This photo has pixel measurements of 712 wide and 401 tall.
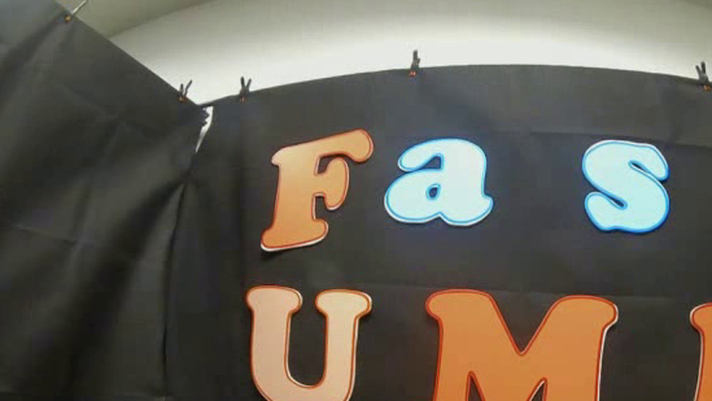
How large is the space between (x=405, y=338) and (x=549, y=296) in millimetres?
277

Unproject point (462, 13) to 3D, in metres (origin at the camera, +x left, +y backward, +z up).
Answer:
(-0.319, -1.362, 0.789)

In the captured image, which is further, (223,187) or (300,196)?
(223,187)

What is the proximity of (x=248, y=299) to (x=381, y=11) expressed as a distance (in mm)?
1245

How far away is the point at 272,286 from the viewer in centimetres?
90.8

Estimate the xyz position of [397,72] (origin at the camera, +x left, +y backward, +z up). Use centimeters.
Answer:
(-8.8, -106.3, 38.7)

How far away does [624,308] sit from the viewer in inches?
23.64

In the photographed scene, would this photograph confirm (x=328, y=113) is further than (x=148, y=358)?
Yes

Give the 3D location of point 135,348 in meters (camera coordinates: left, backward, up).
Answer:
(0.553, -0.870, -0.353)

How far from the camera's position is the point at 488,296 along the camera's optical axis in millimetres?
708

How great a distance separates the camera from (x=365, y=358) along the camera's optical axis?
74.5cm

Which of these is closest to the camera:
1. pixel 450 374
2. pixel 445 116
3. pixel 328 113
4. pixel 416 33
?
pixel 450 374

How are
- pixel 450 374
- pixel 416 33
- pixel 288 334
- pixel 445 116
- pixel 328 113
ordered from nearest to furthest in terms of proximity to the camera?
pixel 450 374 → pixel 288 334 → pixel 445 116 → pixel 328 113 → pixel 416 33

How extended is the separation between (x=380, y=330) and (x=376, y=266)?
14.4 centimetres

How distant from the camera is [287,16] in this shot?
1658mm

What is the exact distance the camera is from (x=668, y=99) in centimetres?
75.7

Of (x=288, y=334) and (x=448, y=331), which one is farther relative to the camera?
(x=288, y=334)

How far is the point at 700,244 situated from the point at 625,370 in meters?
0.314

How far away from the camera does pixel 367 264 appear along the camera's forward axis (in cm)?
83.5

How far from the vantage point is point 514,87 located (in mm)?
907

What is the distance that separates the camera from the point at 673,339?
0.538 meters

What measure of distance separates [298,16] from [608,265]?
1.582 meters

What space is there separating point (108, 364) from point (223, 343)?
30.0 cm
